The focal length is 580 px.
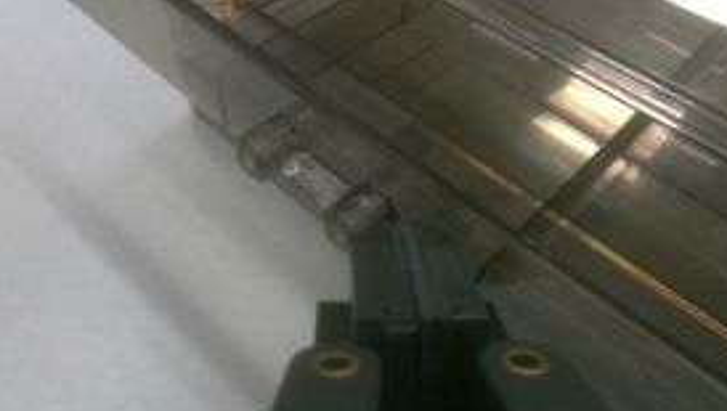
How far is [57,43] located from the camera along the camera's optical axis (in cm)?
27.2

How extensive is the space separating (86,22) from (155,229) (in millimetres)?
137

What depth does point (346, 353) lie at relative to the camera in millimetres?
72

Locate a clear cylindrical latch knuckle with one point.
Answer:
[356, 213]

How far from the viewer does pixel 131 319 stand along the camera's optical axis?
0.611ft

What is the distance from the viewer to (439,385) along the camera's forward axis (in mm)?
78

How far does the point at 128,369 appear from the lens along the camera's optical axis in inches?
6.91

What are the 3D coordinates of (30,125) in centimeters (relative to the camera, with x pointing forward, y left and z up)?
(23.7, 13.9, 3.3)

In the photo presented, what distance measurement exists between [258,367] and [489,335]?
118 mm

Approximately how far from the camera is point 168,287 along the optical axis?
0.195 meters

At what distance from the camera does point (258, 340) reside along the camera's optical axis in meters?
0.185

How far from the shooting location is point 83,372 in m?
0.174

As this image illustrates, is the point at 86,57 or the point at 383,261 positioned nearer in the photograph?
the point at 383,261

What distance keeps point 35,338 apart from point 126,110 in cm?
10.8

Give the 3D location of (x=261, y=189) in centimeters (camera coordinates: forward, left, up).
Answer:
(22.6, 4.0, 0.6)

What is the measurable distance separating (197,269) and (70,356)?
49mm

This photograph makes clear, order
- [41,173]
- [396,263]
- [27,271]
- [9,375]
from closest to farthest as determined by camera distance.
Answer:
[396,263] < [9,375] < [27,271] < [41,173]

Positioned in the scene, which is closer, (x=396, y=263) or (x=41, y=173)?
(x=396, y=263)
